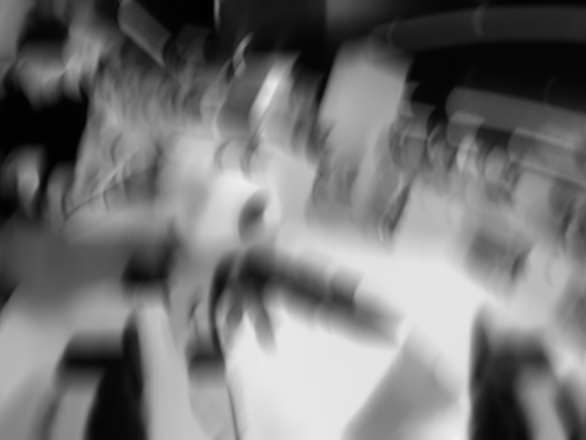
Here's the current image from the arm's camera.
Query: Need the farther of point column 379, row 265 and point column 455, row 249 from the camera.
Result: point column 455, row 249
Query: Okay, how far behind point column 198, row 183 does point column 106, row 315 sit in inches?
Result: 5.3
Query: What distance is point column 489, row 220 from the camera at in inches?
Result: 88.9
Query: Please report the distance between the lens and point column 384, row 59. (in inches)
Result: 177.1
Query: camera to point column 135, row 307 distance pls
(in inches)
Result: 14.2
